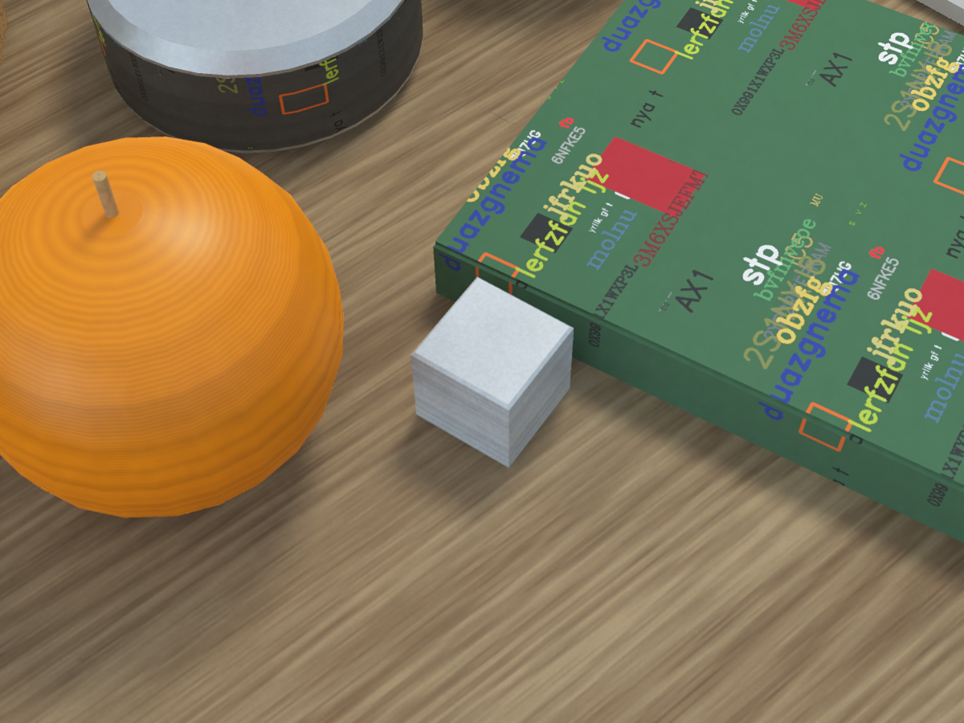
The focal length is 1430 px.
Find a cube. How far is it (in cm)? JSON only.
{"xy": [492, 370], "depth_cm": 29.7}
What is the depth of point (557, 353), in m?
0.302
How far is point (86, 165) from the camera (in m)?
0.271
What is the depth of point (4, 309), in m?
0.258
